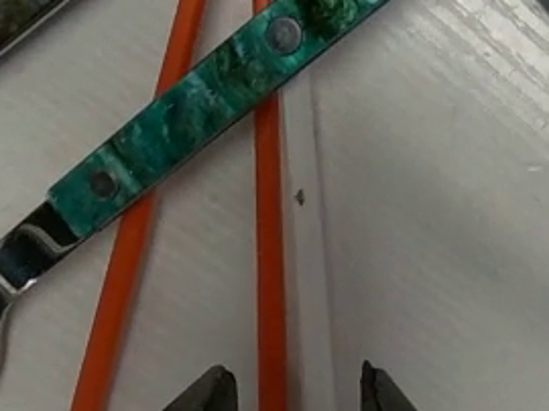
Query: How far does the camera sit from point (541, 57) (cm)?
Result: Maybe 16.3 cm.
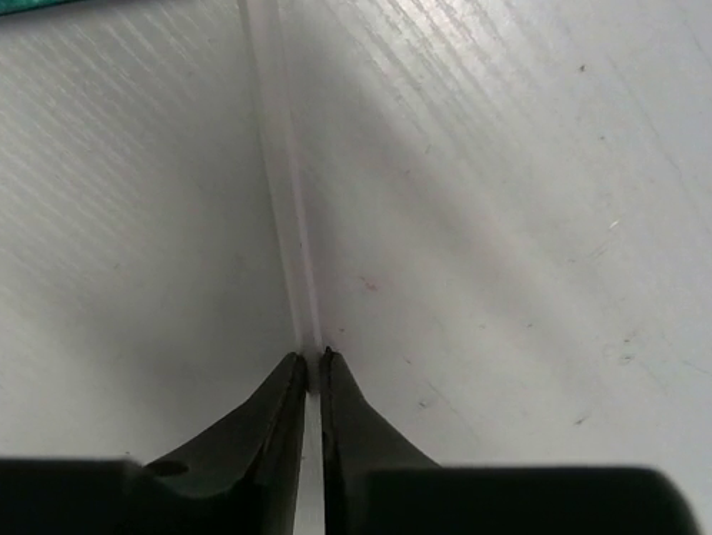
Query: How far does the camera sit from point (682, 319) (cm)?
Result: Maybe 15.3 cm.
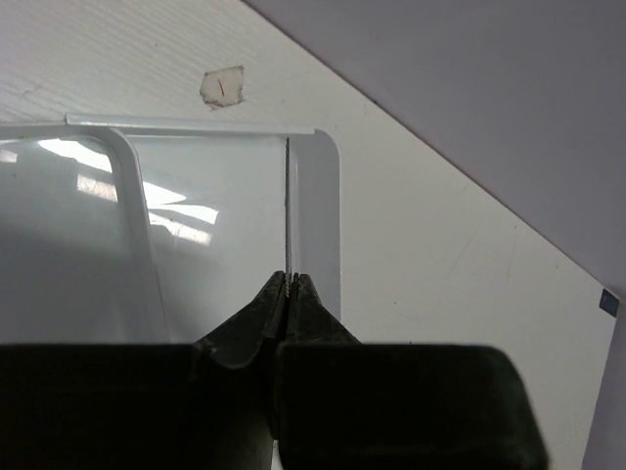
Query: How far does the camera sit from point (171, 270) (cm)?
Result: Maybe 21.0 cm.
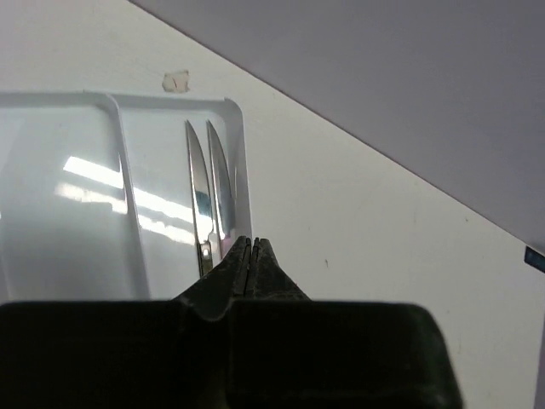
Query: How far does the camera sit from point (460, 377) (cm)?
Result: Maybe 53.9 cm.
